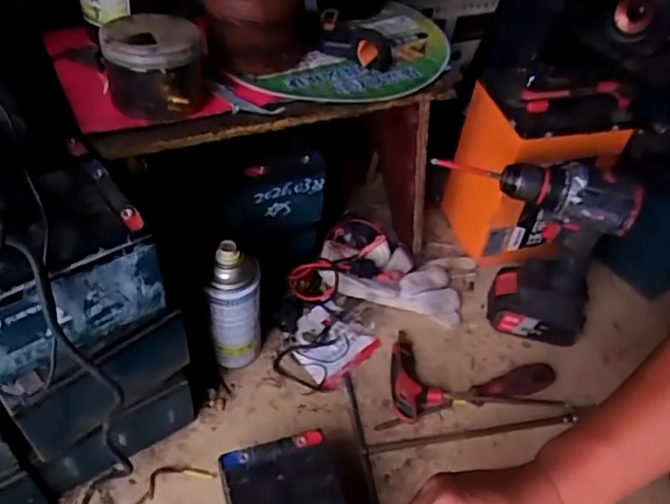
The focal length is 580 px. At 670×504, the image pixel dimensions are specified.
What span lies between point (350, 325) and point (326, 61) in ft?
1.064

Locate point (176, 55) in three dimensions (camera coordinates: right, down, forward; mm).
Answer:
(-133, -165, 490)

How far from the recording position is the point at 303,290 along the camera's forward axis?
77.0 centimetres

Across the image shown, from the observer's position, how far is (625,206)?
602 mm

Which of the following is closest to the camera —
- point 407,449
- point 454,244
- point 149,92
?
point 149,92

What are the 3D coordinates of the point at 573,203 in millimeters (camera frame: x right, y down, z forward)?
(250, -51, 614)

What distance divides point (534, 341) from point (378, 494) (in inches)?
11.75

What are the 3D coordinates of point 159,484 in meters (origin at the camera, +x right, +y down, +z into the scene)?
(-0.180, 0.238, 0.598)

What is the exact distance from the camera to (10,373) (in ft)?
1.437

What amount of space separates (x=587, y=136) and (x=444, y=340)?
30.6cm

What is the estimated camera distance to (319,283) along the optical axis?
0.794 m

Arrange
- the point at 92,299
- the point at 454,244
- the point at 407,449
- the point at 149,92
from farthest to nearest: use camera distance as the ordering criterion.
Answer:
the point at 454,244 > the point at 407,449 > the point at 149,92 > the point at 92,299

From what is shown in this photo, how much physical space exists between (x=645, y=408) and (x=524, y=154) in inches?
14.55

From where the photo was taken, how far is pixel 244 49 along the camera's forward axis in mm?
570

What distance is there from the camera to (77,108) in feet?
1.730

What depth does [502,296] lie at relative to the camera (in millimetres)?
746

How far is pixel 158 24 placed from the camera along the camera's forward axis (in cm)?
51.3

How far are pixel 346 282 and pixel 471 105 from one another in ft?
0.961

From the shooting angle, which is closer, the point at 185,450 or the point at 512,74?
the point at 185,450

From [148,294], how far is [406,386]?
0.328 m

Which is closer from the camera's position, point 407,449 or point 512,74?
point 407,449

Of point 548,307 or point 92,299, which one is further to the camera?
point 548,307

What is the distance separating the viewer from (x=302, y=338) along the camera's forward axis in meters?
0.724
